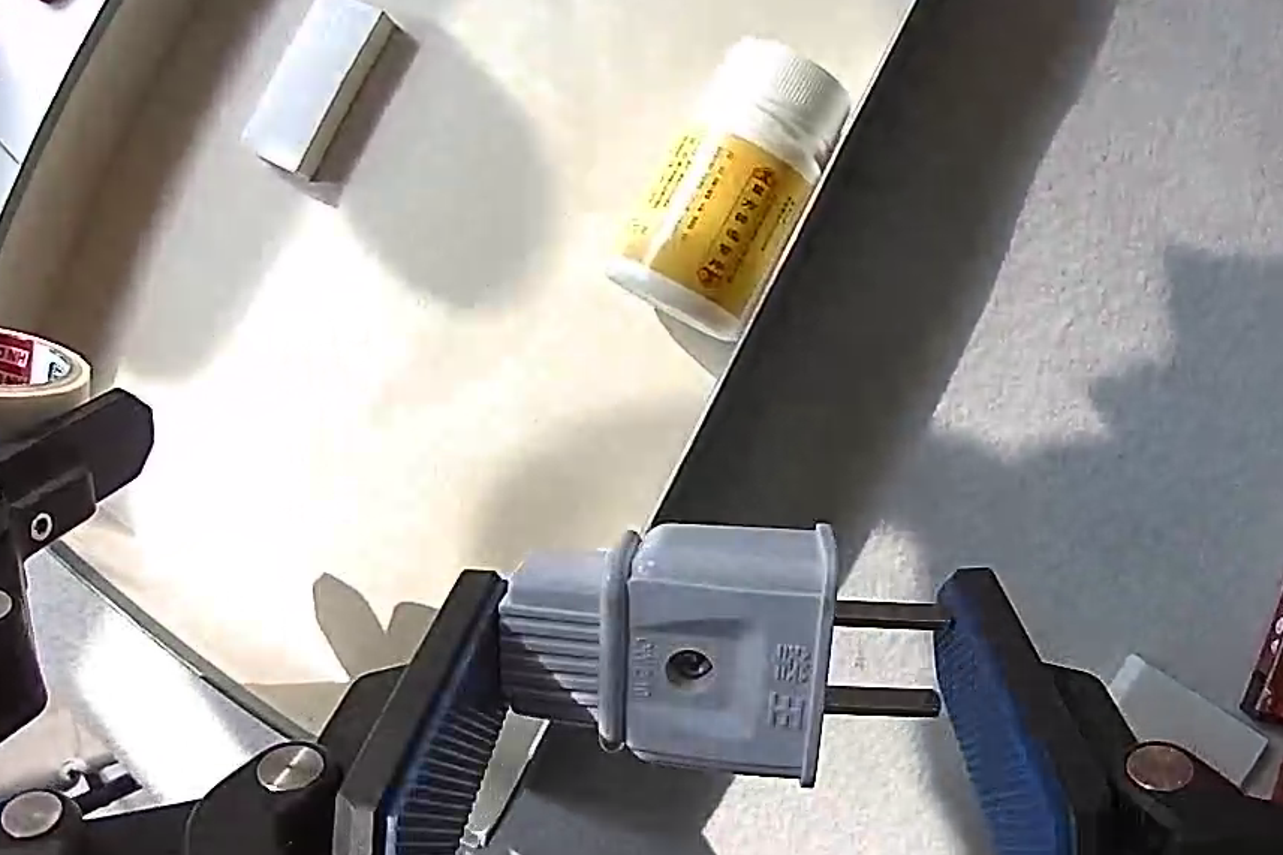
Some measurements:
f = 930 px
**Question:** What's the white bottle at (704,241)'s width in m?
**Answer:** 0.030 m

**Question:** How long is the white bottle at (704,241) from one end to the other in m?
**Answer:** 0.062 m

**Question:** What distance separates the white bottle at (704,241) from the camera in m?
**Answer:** 0.188 m

